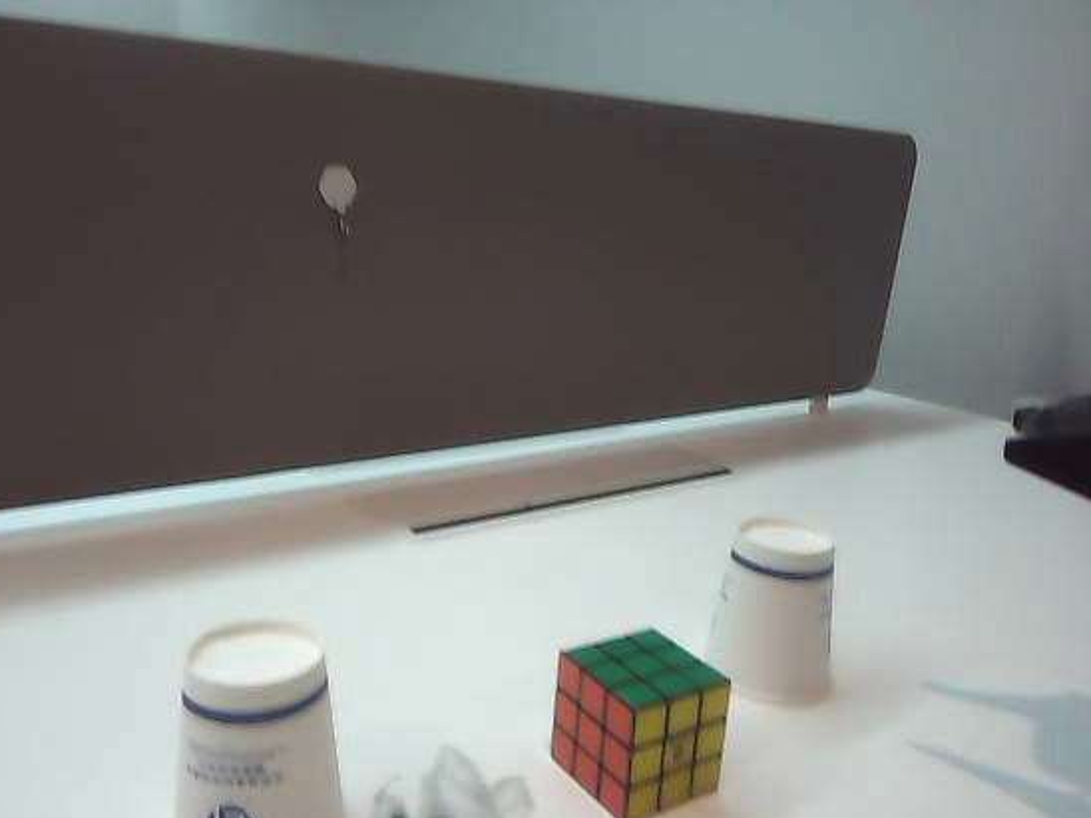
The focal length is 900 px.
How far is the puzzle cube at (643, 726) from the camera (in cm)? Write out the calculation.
Physical size ~ 7.8 cm
Endpoints: (553, 719), (724, 733)
Size in the image = sqrt((724 - 553)**2 + (733 - 719)**2) = 172 px
Distance = focal length * physical size / size in the image = 900 * 7.8 / 172 = 40.8 cm
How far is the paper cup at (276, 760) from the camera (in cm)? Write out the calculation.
Physical size ~ 5.7 cm
Endpoints: (180, 760), (335, 760)
Size in the image = 335 - 180 = 155 px
Distance = focal length * physical size / size in the image = 900 * 5.7 / 155 = 33.1 cm
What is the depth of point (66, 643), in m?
0.52
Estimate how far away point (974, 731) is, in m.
0.48
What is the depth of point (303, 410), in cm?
74.6
